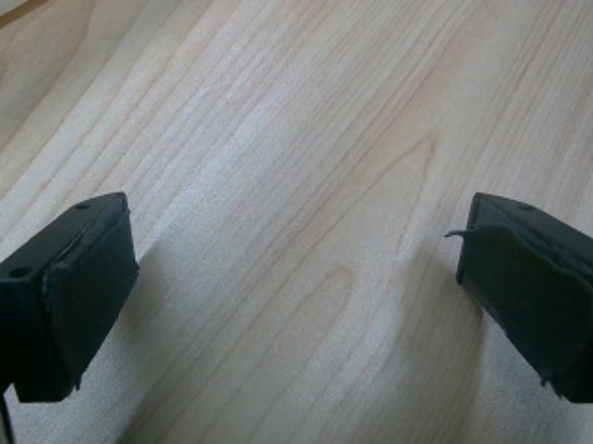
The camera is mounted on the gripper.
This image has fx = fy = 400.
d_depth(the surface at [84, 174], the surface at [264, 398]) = 2.0 centimeters
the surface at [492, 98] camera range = 12.9 centimeters
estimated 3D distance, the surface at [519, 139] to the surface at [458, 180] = 2.5 centimeters
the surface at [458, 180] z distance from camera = 11.5 centimeters
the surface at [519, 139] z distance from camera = 12.3 centimeters
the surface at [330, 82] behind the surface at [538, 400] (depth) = 3.5 centimeters
